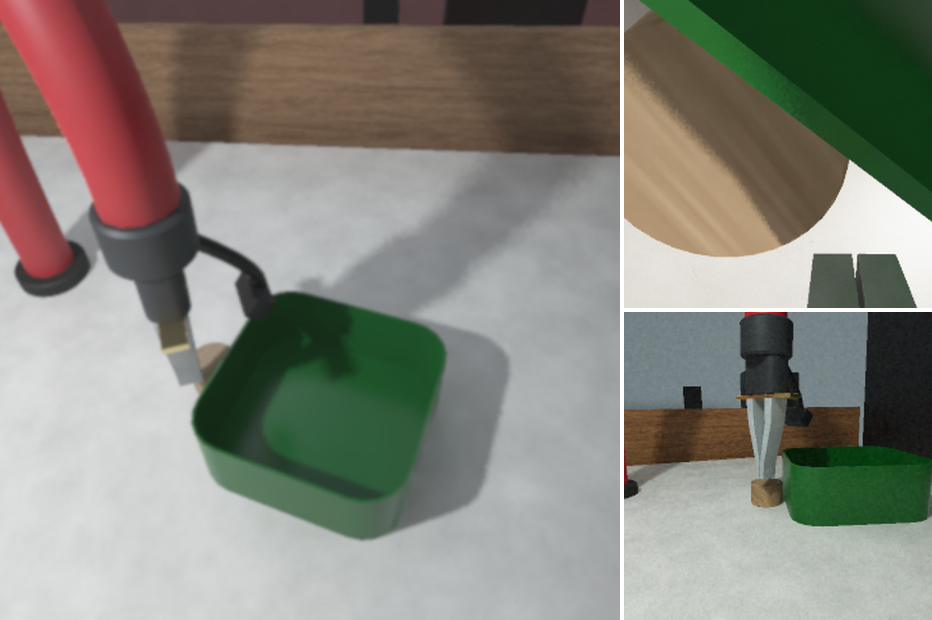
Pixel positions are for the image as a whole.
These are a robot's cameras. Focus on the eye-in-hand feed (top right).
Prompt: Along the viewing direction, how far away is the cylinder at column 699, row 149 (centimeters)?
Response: Around 10.1 centimeters.

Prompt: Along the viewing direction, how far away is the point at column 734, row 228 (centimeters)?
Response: Estimated at 10.8 centimeters.

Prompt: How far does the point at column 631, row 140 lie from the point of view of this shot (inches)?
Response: Somewhere near 4.0 inches.

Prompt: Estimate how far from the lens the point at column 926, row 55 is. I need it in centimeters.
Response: About 12.3 centimeters from the camera.

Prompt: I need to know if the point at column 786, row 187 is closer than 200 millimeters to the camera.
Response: yes

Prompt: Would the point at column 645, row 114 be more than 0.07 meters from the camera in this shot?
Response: yes

